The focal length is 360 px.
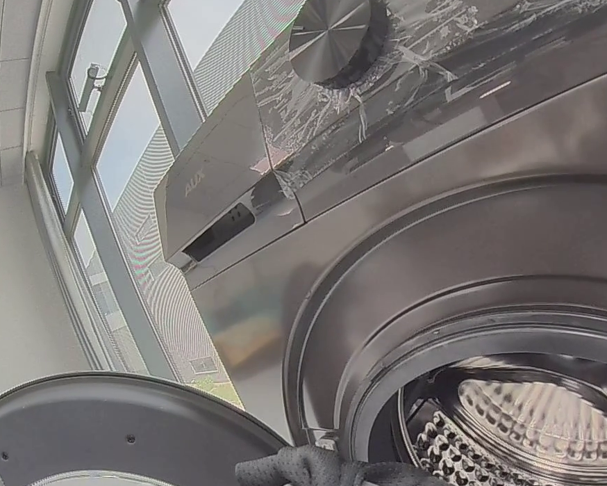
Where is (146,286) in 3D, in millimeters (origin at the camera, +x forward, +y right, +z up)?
(2334, -1067, -277)

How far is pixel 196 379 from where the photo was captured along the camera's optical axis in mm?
2158

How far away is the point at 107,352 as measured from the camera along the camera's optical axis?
316.9 cm

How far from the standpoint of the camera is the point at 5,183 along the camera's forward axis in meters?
3.382

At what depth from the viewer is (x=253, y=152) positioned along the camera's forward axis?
0.251 m

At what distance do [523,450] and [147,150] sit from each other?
1947mm

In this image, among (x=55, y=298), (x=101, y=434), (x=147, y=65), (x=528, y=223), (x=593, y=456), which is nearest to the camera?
(x=528, y=223)

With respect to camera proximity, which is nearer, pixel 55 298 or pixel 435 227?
pixel 435 227

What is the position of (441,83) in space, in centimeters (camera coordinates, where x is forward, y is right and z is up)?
(15.4, 6.2, 7.5)

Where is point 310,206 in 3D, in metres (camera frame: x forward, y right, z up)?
(0.232, 0.005, 0.023)

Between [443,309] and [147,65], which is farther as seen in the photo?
[147,65]

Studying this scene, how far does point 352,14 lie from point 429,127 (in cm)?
7.0

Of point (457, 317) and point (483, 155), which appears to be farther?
point (457, 317)

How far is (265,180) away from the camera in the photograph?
245mm

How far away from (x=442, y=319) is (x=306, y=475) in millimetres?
147

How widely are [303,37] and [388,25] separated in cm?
5.0

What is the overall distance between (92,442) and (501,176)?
1.162 ft

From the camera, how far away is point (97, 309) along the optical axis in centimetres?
322.7

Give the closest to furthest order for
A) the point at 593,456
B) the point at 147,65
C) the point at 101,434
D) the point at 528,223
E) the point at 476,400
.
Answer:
the point at 528,223, the point at 101,434, the point at 593,456, the point at 476,400, the point at 147,65

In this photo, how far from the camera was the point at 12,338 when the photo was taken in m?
2.926

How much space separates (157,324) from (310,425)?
2325 millimetres

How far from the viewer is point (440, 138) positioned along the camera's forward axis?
165 mm

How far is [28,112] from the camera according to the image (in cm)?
275.4
